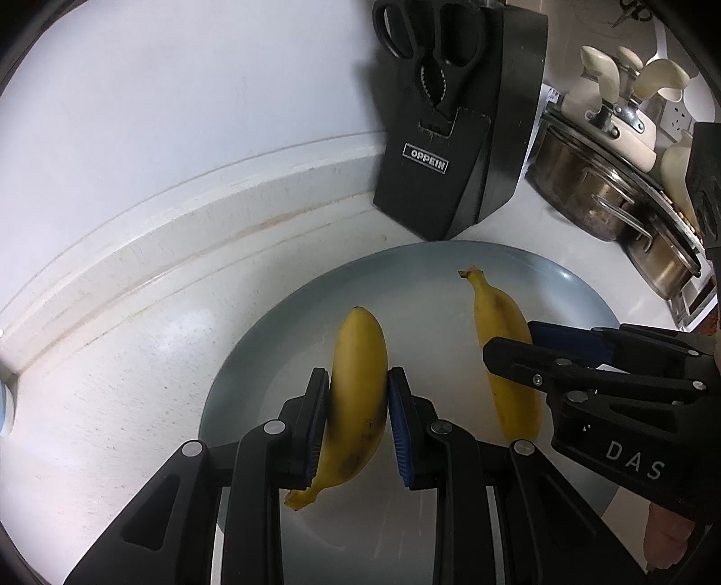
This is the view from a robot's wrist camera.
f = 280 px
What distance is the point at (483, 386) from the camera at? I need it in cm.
The depth is 15.0 cm.
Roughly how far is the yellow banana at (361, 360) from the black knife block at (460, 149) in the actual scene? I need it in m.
~0.164 m
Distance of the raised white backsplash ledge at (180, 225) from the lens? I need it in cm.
18.0 cm, roughly.
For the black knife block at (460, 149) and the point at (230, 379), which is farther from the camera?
The black knife block at (460, 149), it's more distant.
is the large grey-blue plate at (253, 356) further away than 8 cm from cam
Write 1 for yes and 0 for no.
1
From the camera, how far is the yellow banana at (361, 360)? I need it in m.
The camera is 0.112 m from the yellow banana at (361, 360).
